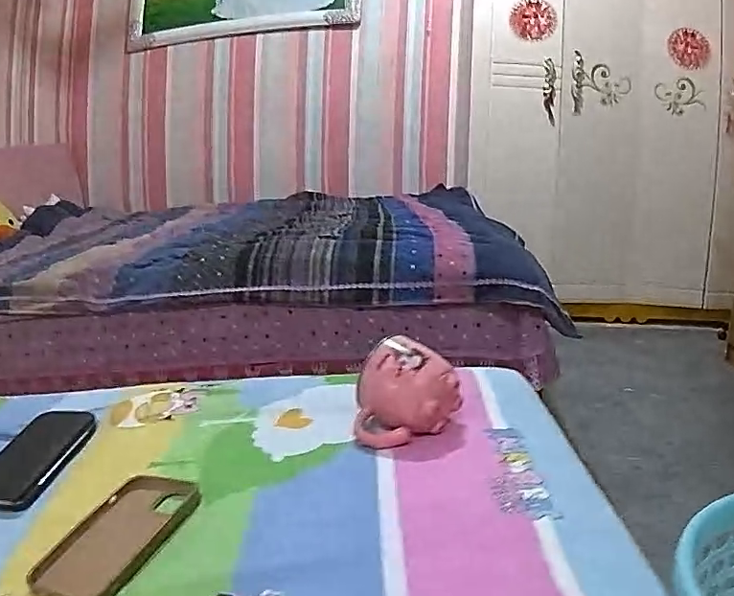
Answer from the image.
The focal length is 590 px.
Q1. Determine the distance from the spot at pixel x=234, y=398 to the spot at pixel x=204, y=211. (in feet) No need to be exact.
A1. 7

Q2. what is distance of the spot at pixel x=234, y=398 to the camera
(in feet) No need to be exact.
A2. 2

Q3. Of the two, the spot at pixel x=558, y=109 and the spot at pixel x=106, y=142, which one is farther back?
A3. spot at pixel x=106, y=142

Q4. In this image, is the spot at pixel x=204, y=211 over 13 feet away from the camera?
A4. no

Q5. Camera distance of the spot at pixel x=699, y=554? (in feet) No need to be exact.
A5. 1

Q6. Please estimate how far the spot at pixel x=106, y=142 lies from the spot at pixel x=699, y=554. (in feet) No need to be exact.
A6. 12

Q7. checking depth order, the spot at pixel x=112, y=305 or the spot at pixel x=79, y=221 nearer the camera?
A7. spot at pixel x=112, y=305

